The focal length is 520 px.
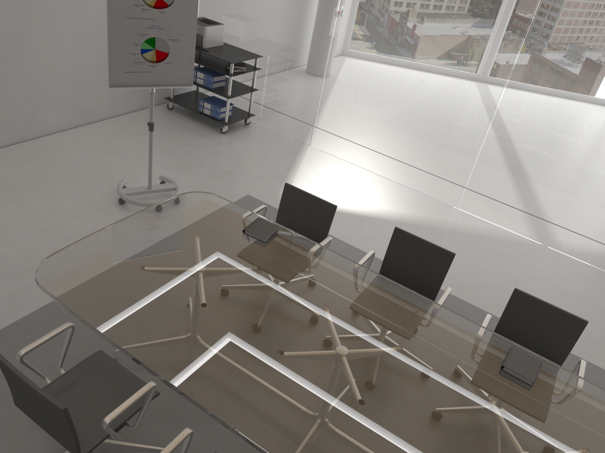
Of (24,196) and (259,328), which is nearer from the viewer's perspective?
(259,328)

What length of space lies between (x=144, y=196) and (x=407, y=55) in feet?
9.56

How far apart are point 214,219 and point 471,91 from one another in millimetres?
3085

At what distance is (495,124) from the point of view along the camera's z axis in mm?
5050

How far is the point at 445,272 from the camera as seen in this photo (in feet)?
10.9

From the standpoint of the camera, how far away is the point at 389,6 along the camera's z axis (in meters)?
5.16

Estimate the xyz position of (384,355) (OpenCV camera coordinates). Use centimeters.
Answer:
(40, 63, 254)

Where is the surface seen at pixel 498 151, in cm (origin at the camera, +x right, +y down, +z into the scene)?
(192, -73, 513)

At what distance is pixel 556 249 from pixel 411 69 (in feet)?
7.56

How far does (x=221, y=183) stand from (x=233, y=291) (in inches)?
101

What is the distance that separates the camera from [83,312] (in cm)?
243

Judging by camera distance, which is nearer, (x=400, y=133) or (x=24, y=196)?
(x=24, y=196)

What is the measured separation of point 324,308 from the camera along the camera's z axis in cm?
275

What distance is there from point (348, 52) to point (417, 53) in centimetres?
77

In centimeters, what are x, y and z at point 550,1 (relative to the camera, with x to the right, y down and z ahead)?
(210, -191, 443)

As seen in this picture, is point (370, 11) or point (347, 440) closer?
point (347, 440)

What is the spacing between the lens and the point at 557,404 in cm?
247

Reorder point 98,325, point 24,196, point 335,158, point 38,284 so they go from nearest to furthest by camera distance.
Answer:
point 98,325
point 38,284
point 24,196
point 335,158

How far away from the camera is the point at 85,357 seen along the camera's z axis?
311 centimetres

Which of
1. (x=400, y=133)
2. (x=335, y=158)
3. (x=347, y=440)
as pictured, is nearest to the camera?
(x=347, y=440)

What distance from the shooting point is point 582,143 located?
15.5ft

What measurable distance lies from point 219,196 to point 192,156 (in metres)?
2.16

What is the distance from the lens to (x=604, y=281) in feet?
16.0
